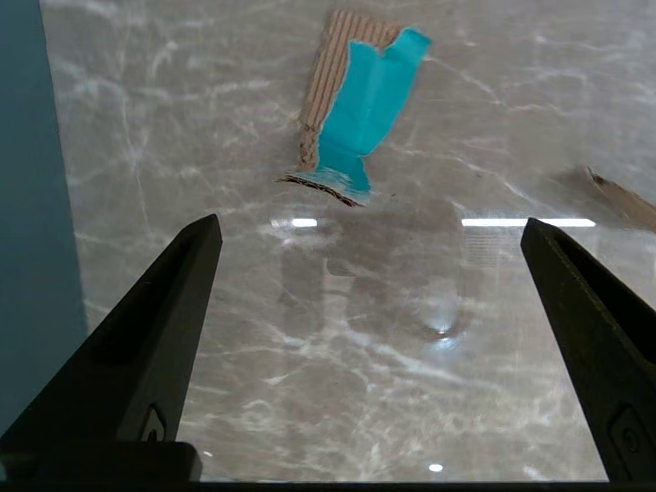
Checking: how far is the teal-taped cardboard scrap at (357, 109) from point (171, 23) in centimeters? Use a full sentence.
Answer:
The distance from the teal-taped cardboard scrap at (357, 109) to point (171, 23) is 9.6 cm.
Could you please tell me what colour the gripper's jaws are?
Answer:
The gripper's jaws are black.
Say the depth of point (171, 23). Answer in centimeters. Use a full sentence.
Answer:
Seen from the camera, point (171, 23) lies at a depth of 20.8 cm.
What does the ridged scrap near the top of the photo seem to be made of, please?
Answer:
It seems to be made of corrugated cardboard, with a smooth coloured layer over part of it.
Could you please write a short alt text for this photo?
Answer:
A gripper's two dark jaws reach over a shiny, marbled surface with torn scraps lying on it.
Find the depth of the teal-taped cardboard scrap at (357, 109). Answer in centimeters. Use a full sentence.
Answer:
The distance from the camera to the teal-taped cardboard scrap at (357, 109) is 20.4 cm.
